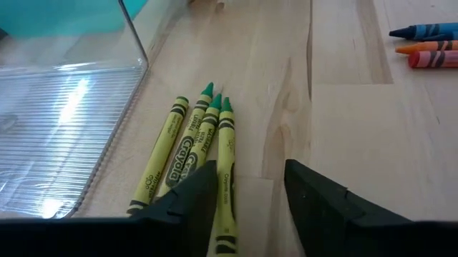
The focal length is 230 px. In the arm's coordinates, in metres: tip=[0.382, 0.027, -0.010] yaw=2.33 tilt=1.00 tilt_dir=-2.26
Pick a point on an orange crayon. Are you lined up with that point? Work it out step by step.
Orange crayon: at (434, 46)
Where the gripper would land if it went straight down: (253, 176)
Offset right in the image ~ 0.107 m
Offset up in the image ~ 0.066 m
Image right, in the arm's axes = (cos(yaw), sin(yaw)) = (cos(2.33), sin(2.33)) = (-0.688, 0.725)
Image up, in the arm's axes = (-sin(yaw), cos(yaw)) = (-0.725, -0.688)
Move = offset right * image right + offset up * image up = 0.107 * (-0.688, 0.725) + 0.066 * (-0.725, -0.688) = (-0.121, 0.032) m
Goal = tip + move = (0.382, 0.027) + (-0.121, 0.032) = (0.261, 0.059) m
Length of the move = sqrt((-0.121)**2 + 0.032**2) = 0.125 m
Lined up (within 0.02 m)? 0.125 >= 0.02, so no
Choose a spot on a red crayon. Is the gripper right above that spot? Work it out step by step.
Red crayon: at (426, 59)
Where the gripper would land if it went straight down: (253, 176)
Offset right in the image ~ 0.100 m
Offset up in the image ~ 0.057 m
Image right, in the arm's axes = (cos(yaw), sin(yaw)) = (cos(2.33), sin(2.33)) = (-0.688, 0.725)
Image up, in the arm's axes = (-sin(yaw), cos(yaw)) = (-0.725, -0.688)
Move = offset right * image right + offset up * image up = 0.100 * (-0.688, 0.725) + 0.057 * (-0.725, -0.688) = (-0.110, 0.033) m
Goal = tip + move = (0.382, 0.027) + (-0.110, 0.033) = (0.272, 0.060) m
Length of the move = sqrt((-0.110)**2 + 0.033**2) = 0.115 m
Lined up (within 0.02 m)? 0.115 >= 0.02, so no
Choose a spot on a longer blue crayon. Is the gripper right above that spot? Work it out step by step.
Longer blue crayon: at (441, 31)
Where the gripper would land if it went straight down: (253, 176)
Offset right in the image ~ 0.116 m
Offset up in the image ~ 0.077 m
Image right, in the arm's axes = (cos(yaw), sin(yaw)) = (cos(2.33), sin(2.33)) = (-0.688, 0.725)
Image up, in the arm's axes = (-sin(yaw), cos(yaw)) = (-0.725, -0.688)
Move = offset right * image right + offset up * image up = 0.116 * (-0.688, 0.725) + 0.077 * (-0.725, -0.688) = (-0.136, 0.031) m
Goal = tip + move = (0.382, 0.027) + (-0.136, 0.031) = (0.246, 0.058) m
Length of the move = sqrt((-0.136)**2 + 0.031**2) = 0.139 m
Lined up (within 0.02 m)? 0.139 >= 0.02, so no
